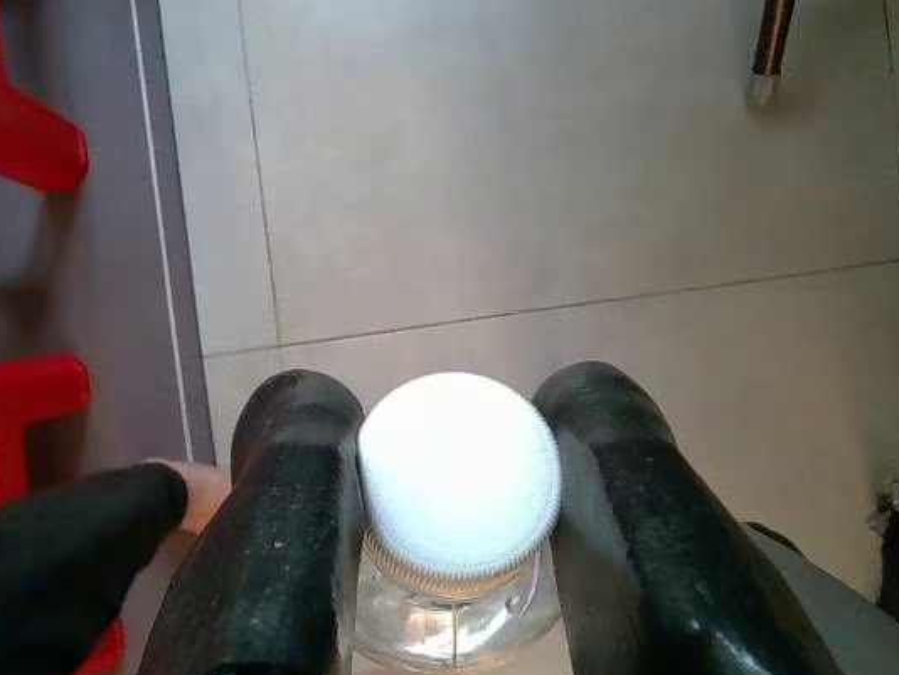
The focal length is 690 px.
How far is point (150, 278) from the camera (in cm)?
75.0
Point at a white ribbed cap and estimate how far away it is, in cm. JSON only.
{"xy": [458, 455], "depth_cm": 8.4}
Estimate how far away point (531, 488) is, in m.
0.082
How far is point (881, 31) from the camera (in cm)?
61.6
